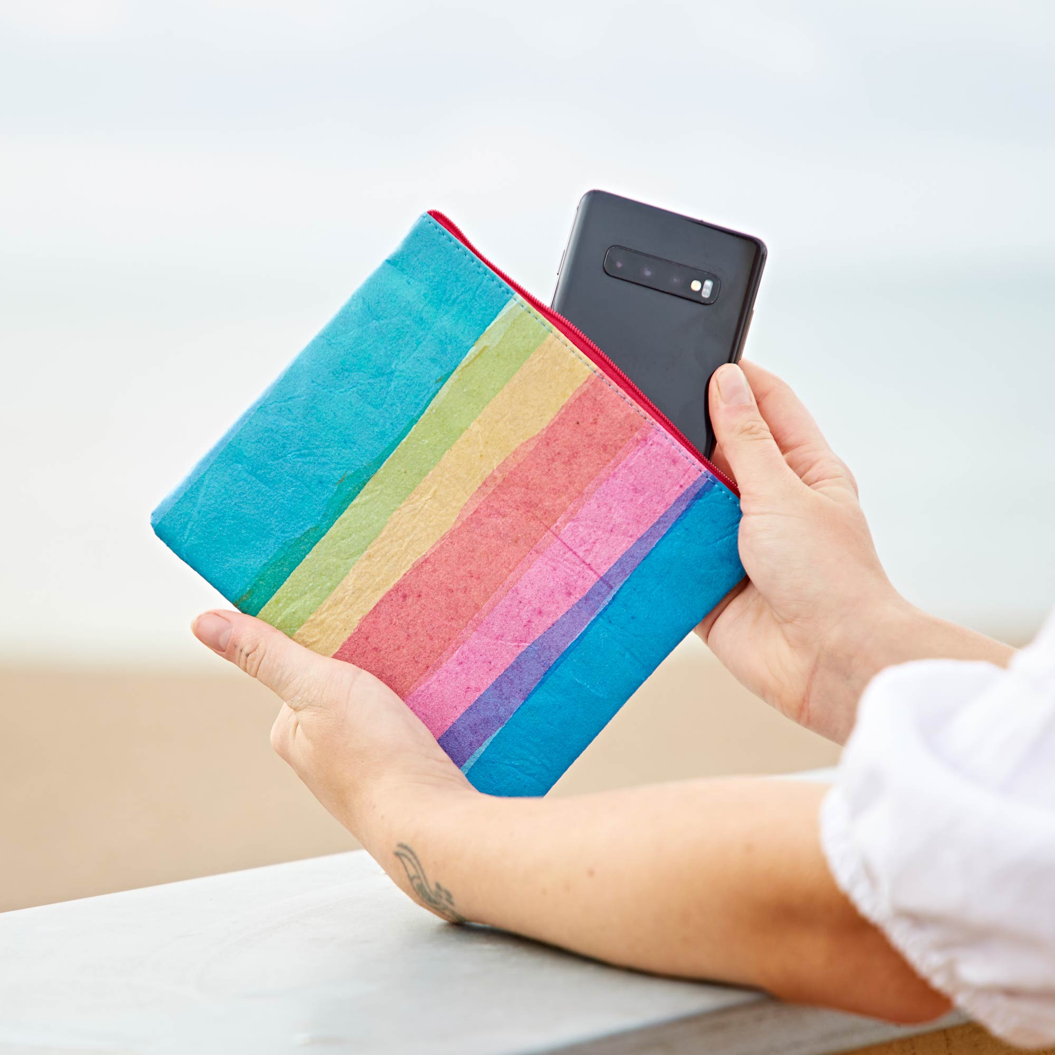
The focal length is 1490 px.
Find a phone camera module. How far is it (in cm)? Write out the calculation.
Location: (661, 274)
Edge pixels: (604, 257), (717, 291)
Span in pixels = √((717 - 604)² + (291 - 257)²) = 118 px
True span ≈ 4.5 cm
Depth = focal length × true span / span in pixels = 1490 × 4.5 / 118 = 56.8 cm
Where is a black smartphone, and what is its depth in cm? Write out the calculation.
Location: (660, 298)
Edge pixels: (595, 191), (713, 446)
Span in pixels = √((713 - 595)² + (446 - 191)²) = 281 px
True span ≈ 10.6 cm
Depth = focal length × true span / span in pixels = 1490 × 10.6 / 281 = 56.2 cm
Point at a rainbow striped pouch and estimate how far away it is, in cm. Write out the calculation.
Location: (464, 512)
Edge pixels: (274, 382), (667, 652)
Span in pixels = √((667 - 274)² + (652 - 382)²) = 477 px
True span ≈ 16.5 cm
Depth = focal length × true span / span in pixels = 1490 × 16.5 / 477 = 51.5 cm
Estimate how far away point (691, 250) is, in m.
0.564
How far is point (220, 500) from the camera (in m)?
0.508
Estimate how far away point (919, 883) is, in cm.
32.7
